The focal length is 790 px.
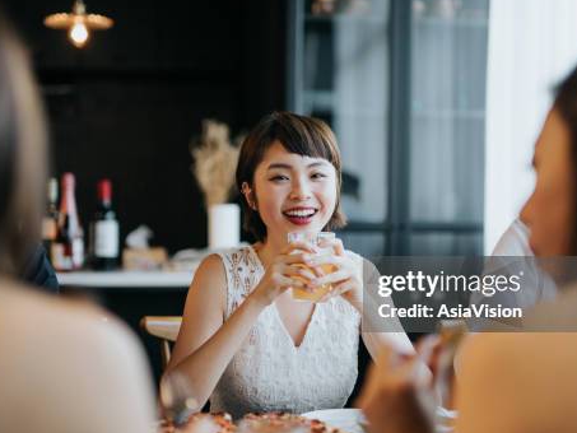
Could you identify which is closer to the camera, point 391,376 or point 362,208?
point 391,376

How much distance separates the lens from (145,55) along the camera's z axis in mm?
3507

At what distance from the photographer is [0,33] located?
0.61 metres

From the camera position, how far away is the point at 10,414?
1.84 ft

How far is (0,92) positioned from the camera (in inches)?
23.6

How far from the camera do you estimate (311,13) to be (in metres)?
3.15

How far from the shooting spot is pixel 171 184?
3638 millimetres

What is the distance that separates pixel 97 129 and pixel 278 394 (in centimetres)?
237

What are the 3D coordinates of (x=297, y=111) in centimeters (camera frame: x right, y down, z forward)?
(4, -41, 308)

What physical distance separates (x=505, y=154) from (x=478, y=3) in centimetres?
67

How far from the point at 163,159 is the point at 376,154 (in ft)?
3.42

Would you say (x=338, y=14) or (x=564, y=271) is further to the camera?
(x=338, y=14)

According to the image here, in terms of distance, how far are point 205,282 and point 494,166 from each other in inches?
71.8

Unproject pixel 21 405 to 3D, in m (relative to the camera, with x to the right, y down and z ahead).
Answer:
(-0.19, 0.13, 0.56)

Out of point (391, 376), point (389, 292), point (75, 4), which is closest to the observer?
point (391, 376)

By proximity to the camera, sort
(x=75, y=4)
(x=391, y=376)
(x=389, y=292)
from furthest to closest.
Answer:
(x=75, y=4), (x=389, y=292), (x=391, y=376)

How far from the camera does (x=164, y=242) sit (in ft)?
11.9

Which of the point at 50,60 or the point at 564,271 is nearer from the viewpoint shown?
the point at 564,271

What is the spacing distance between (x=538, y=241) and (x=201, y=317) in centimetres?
83

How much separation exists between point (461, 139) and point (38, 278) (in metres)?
2.08

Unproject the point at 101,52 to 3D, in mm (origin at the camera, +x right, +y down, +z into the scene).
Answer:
(-827, -723, 3467)

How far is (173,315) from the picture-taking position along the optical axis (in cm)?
278

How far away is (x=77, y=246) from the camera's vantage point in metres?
2.93
